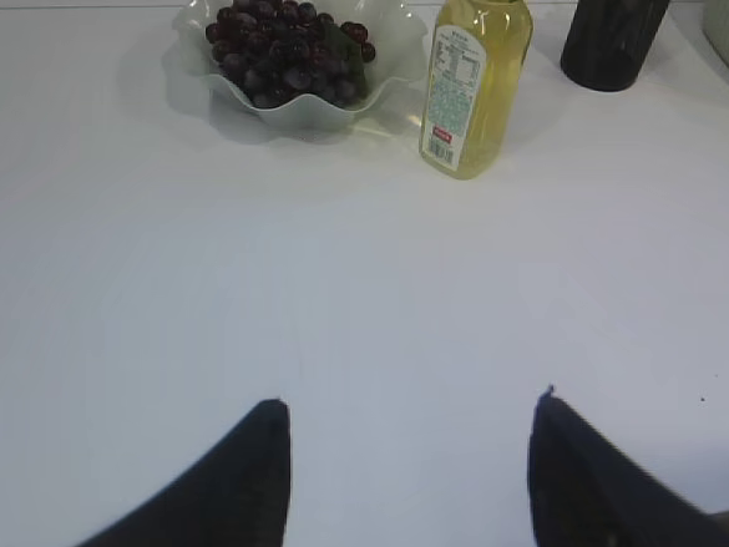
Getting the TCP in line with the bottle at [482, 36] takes 5.2 cm to the right and 7.6 cm up.
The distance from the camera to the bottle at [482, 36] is 41.4 cm.
